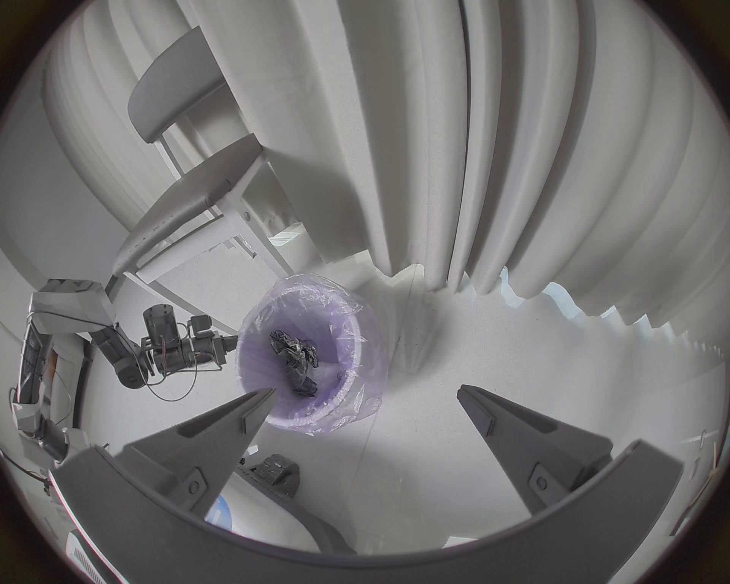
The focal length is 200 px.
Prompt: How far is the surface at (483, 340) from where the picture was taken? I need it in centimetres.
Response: Maybe 45.3 cm.

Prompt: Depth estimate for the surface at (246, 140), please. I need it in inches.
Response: Around 13.0 in.

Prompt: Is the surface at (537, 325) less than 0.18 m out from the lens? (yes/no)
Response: no

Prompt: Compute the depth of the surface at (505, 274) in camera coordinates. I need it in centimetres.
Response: The surface at (505, 274) sits about 52.9 cm away.

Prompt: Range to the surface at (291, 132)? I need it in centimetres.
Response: 30.4 cm from the camera.

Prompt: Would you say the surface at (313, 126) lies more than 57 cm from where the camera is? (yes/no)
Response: no

